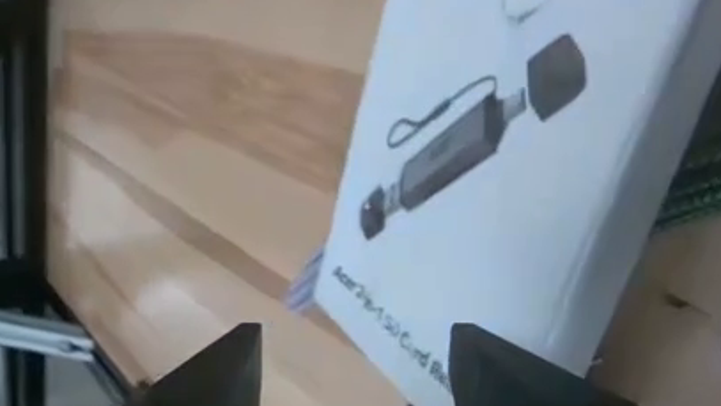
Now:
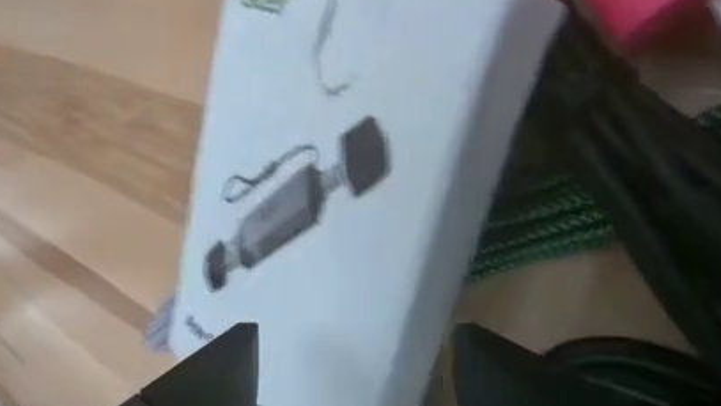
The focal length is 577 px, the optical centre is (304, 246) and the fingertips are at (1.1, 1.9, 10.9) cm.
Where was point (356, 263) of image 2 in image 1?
[537, 189]
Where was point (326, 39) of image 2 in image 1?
out of view
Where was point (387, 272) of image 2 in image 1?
[575, 194]
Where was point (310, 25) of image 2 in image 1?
out of view
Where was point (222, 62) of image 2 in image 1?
[393, 10]
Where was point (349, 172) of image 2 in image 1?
[534, 97]
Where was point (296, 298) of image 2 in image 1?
[459, 241]
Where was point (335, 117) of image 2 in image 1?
[521, 44]
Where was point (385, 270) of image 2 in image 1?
[573, 192]
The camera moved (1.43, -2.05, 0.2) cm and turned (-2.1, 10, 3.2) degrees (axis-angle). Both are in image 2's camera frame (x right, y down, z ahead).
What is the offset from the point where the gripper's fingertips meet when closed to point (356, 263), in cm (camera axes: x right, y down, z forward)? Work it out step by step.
Same point in image 1: (537, 189)
Lens distortion: small
Corrected for the turn = (537, 189) rotated by (2.1, -10, -3.2) degrees = (423, 161)
Disparity in y = 161 - 263 = -102 px
Pixels from centre = 161 - 246 = -85 px
Depth = (focal length * move down - pixels from centre * move ahead) / disparity = (577 * (-2.05) - (-85) * 0.2) / (-102) = (-1182.85 - (-17)) / (-102) = -1165.85 / (-102) = 11.4 cm
Right of the camera = (x - centre x) * depth / focal length = (356 - 304) * 11.4 / 577 = 1.0 cm
Down from the camera = (y - centre y) * depth / focal length = (263 - 246) * 11.4 / 577 = 0.3 cm
From the fingertips = (right, down, depth) - fingertips = (1.0, 0.3, 11.4) - (1.1, 1.9, 10.9) = (-0.1, -1.6, 0.5) cm
Between the fingers? maybe
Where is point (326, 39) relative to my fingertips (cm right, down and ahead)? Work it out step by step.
Same point in image 1: out of view, so can't triangulate
Estimated depth ~ 11.8 cm
Right of the camera = (x - centre x) * depth / focal length = (326 - 304) * 11.8 / 577 = 0.4 cm
Down from the camera = (y - centre y) * depth / focal length = (39 - 246) * 11.8 / 577 = -4.2 cm
From the fingertips = (right, down, depth) - fingertips = (0.4, -4.2, 11.8) - (1.1, 1.9, 10.9) = (-0.7, -6.1, 0.9) cm
Between the fingers? no
